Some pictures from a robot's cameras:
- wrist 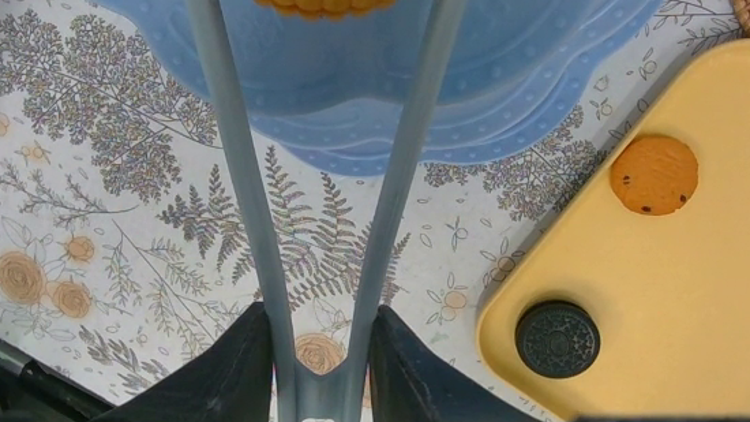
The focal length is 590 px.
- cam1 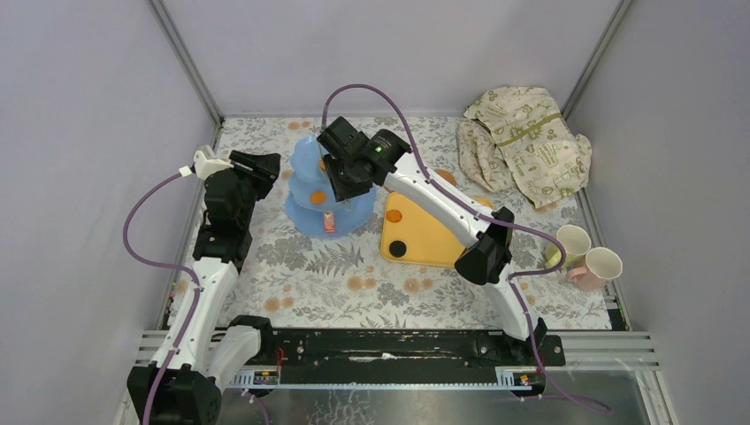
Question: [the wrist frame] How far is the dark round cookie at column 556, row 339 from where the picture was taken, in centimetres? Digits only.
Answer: 33.5

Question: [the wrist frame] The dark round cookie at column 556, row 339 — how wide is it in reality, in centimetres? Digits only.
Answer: 4.7

